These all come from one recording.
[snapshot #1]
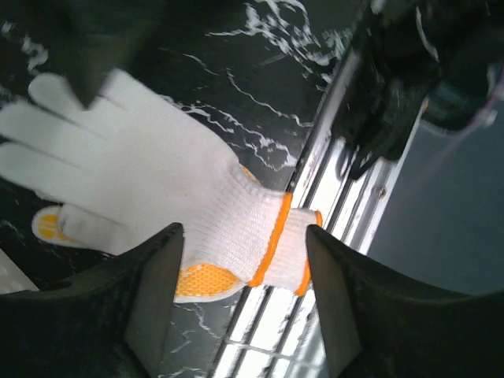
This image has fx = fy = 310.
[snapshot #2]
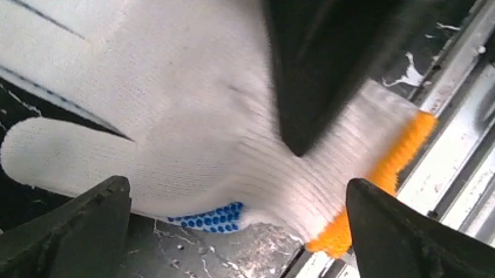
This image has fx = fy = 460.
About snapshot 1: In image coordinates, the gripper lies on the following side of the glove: right.
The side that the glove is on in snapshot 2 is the left.
